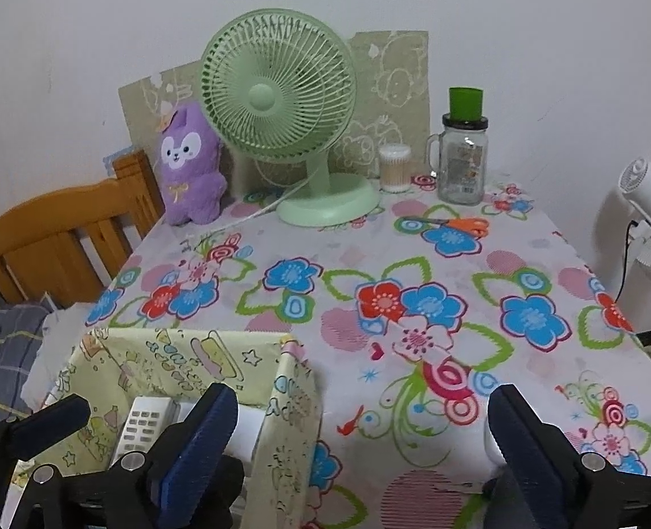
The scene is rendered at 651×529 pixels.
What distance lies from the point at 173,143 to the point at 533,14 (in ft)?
2.279

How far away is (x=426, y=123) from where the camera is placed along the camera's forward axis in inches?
23.43

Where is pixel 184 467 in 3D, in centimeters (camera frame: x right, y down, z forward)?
(-3.7, 5.0, 7.2)

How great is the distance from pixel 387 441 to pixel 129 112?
729mm

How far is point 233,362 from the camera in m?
0.239

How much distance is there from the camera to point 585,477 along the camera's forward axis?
0.170 ft

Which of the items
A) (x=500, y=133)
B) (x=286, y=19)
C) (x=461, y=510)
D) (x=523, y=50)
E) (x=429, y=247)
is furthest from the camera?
(x=500, y=133)

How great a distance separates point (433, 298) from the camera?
36.7 centimetres

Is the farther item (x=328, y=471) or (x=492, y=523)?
(x=328, y=471)

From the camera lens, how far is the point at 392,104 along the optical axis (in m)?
0.580

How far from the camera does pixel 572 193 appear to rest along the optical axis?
0.635 m

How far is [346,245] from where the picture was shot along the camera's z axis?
0.478 meters

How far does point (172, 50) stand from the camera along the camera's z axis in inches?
20.63

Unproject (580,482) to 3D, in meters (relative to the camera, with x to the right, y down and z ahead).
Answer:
(0.058, 0.049, 0.053)

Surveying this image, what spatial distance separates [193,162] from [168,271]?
19.6 centimetres

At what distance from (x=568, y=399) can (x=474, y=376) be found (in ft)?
0.300

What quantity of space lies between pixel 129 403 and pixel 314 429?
184mm

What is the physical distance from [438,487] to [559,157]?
688mm

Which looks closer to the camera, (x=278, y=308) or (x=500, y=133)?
(x=278, y=308)

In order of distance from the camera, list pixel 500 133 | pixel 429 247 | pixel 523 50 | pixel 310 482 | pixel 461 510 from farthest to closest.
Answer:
pixel 500 133, pixel 523 50, pixel 429 247, pixel 310 482, pixel 461 510

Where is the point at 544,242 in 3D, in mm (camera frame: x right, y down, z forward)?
(303, -36, 422)

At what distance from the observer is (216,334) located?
23.2 cm
